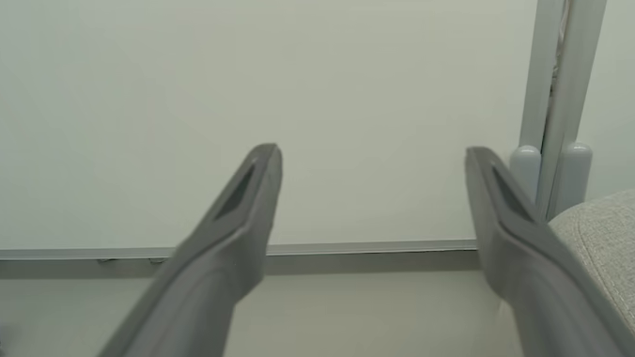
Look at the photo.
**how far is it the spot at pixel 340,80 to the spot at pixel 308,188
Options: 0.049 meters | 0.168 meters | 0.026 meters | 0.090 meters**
0.168 meters

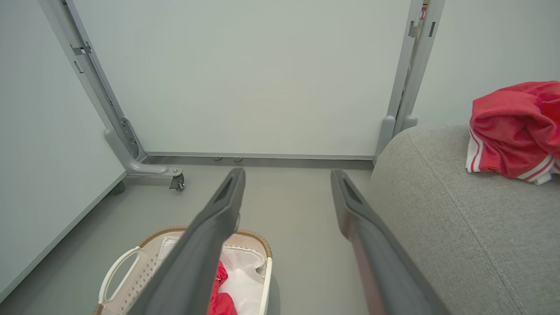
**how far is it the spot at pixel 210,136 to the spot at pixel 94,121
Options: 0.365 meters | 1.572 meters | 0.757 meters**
0.365 meters

